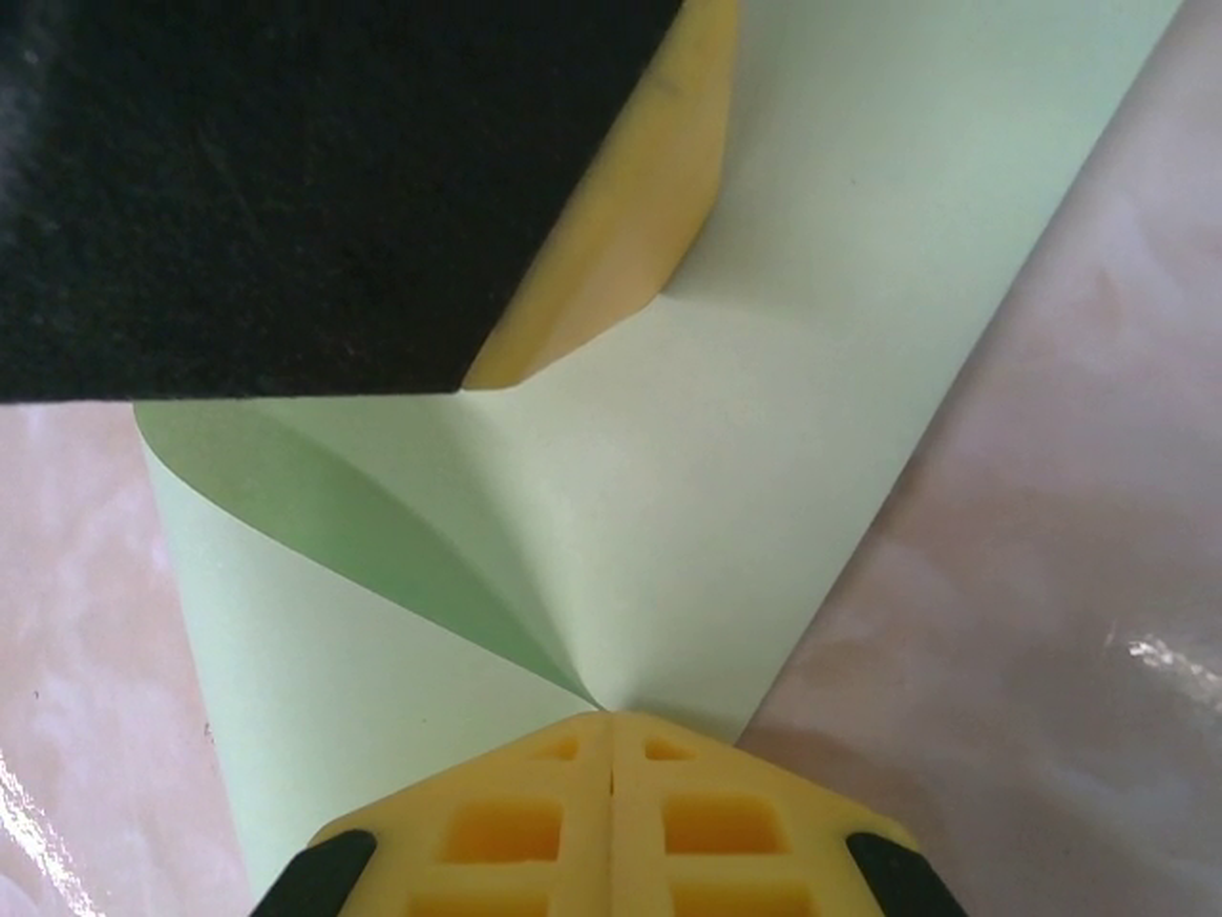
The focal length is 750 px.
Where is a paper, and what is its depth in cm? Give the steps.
Position in the image: (634, 524)
Edges: (213, 721), (1105, 125)
Apparent size = sqrt((1105 - 213)**2 + (721 - 125)**2) = 1073 px
True size ~ 14.3 cm
Depth = focal length * true size / apparent size = 750 * 14.3 / 1073 = 10.0 cm
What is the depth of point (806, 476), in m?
0.085
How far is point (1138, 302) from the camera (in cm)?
7.4
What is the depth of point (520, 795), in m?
0.070
